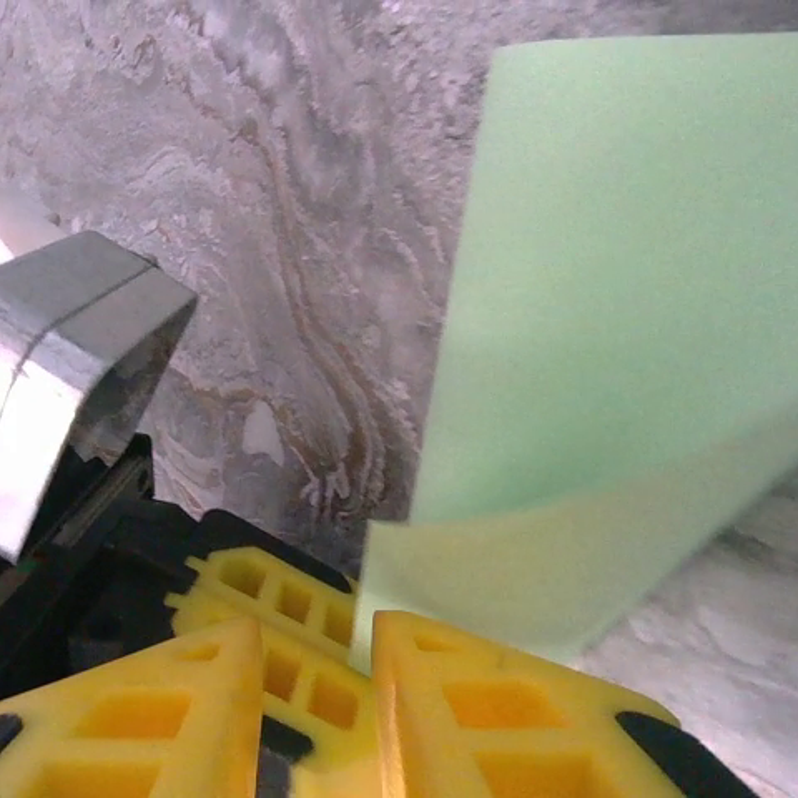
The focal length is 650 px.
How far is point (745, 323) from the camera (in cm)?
8.2
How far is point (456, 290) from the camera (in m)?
0.133
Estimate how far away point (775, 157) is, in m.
0.079
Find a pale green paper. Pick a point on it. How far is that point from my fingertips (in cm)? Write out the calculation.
Where the fingertips would meet: pixel (318, 645), depth ~ 9.3 cm
Pale green paper: pixel (639, 356), depth ~ 9.3 cm
Forward = object depth - fingertip depth = 9.3 - 9.3 = 0.0 cm
Right of the fingertips ~ 4.6 cm
Down from the fingertips ~ -4.2 cm
Straight-line distance = sqrt(forward**2 + right**2 + down**2) = sqrt(0.0**2 + 4.6**2 + (-4.2)**2) = 6.2 cm
